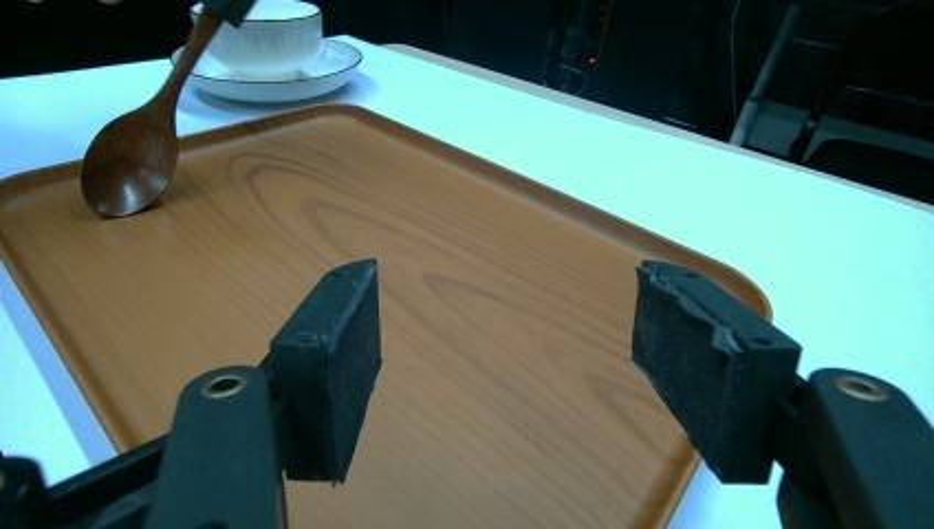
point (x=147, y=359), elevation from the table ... 0 mm
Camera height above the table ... 164 mm
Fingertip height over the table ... 90 mm
